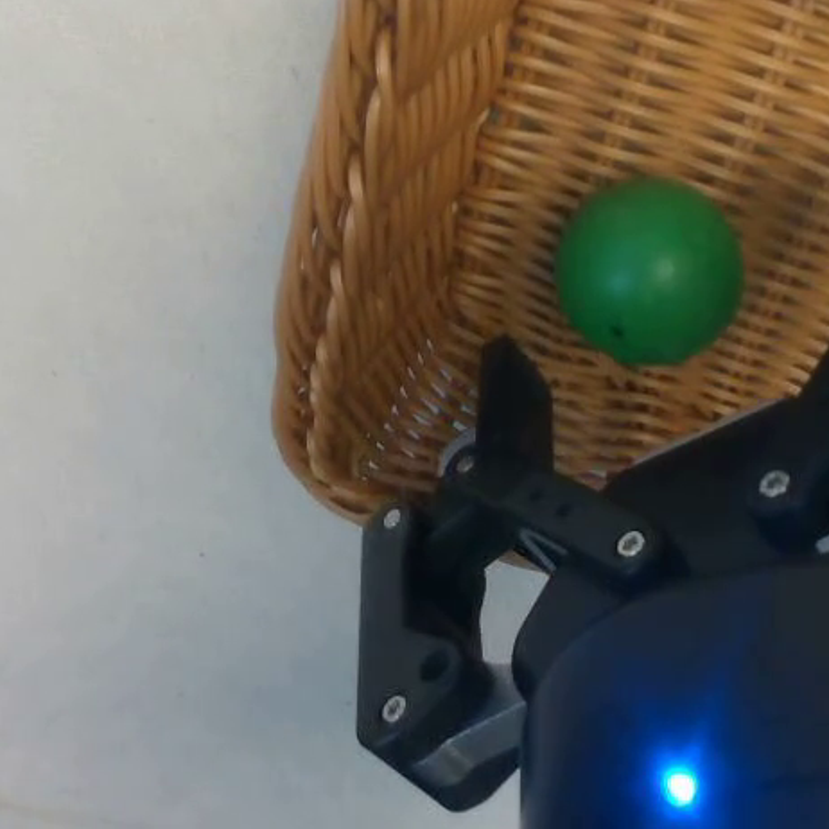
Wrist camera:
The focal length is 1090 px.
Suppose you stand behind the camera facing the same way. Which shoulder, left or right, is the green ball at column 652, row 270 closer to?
right
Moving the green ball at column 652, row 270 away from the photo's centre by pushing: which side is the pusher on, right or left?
left
